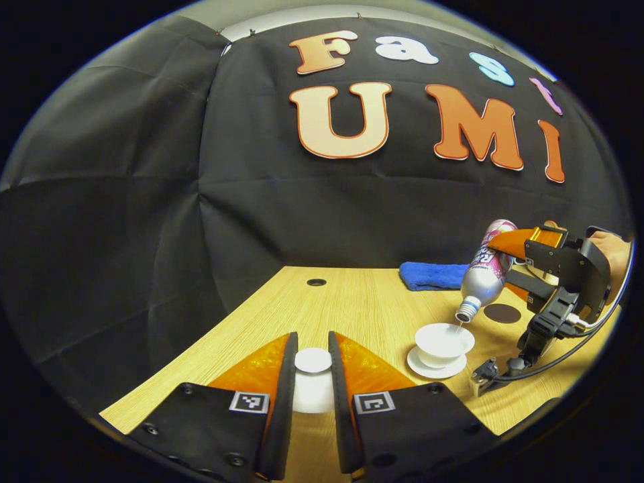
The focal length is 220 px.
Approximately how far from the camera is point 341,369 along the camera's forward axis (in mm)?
94

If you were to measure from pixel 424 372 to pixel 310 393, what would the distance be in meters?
0.220

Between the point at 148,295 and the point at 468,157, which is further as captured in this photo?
the point at 468,157

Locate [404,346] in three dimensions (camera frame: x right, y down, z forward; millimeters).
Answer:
(134, 188, 286)

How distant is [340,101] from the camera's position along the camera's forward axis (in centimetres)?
52.7

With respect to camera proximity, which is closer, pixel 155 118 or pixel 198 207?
pixel 155 118

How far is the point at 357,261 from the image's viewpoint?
2.272 feet

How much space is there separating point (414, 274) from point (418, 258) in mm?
125

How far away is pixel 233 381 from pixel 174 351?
0.573 metres

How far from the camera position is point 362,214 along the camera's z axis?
0.638m

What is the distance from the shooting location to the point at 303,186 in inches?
24.55

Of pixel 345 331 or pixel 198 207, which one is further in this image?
pixel 198 207

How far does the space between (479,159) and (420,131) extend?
216mm

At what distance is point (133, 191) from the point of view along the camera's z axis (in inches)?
13.50

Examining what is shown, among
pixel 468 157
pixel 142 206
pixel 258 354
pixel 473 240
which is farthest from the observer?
pixel 473 240

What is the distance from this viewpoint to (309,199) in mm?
635

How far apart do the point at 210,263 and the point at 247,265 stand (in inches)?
5.01

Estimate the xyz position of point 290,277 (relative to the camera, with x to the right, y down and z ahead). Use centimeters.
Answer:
(-9.5, 12.3, 63.0)

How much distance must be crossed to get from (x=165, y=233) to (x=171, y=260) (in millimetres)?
85

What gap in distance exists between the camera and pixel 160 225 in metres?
0.440

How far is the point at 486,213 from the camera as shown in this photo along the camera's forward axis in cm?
55.5

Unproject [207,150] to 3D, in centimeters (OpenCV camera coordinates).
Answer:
(-36.8, -34.2, 57.0)

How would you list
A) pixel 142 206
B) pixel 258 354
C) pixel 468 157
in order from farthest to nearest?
1. pixel 468 157
2. pixel 142 206
3. pixel 258 354
